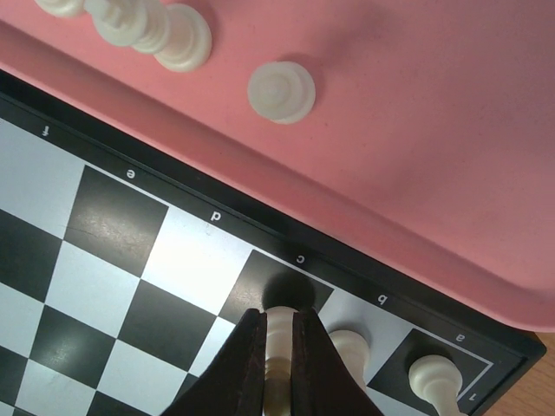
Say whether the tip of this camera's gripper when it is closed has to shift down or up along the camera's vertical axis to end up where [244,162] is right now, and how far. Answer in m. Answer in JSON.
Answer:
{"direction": "up", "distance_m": 0.049}

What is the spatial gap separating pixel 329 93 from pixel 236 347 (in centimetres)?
8.2

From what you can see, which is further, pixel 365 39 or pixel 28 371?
pixel 28 371

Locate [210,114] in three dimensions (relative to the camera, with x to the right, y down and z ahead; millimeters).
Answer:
(-23, -32, 117)

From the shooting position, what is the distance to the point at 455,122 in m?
0.11

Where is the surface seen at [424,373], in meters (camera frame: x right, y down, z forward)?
(0.052, 0.058, 0.119)

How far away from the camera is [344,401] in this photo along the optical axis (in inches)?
2.05

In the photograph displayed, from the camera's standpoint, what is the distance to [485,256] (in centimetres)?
12.2

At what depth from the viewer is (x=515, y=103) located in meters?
0.11

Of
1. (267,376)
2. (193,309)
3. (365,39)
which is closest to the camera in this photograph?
(267,376)

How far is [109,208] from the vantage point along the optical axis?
117 mm

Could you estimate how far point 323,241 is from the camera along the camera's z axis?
0.373 feet

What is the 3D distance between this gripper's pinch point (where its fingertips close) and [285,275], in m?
0.03

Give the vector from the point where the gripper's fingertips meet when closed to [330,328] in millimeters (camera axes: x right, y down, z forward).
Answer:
(18, 10, 28)

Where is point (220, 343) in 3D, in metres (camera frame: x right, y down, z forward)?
(-0.022, 0.053, 0.131)

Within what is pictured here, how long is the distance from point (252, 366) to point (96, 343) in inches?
4.03

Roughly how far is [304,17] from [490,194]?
0.279 ft

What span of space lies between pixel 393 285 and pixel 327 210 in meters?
0.03

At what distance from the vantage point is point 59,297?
0.433 ft

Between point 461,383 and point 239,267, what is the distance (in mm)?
89

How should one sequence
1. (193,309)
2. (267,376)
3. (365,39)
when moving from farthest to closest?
(193,309)
(365,39)
(267,376)

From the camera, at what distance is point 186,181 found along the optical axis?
11.1 centimetres

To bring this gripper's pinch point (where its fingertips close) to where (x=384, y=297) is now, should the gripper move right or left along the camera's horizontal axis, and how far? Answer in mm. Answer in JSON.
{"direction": "right", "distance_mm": 36}

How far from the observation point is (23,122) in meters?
0.11

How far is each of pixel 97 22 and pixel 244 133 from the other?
0.182 feet

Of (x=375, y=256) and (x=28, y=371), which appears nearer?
(x=375, y=256)
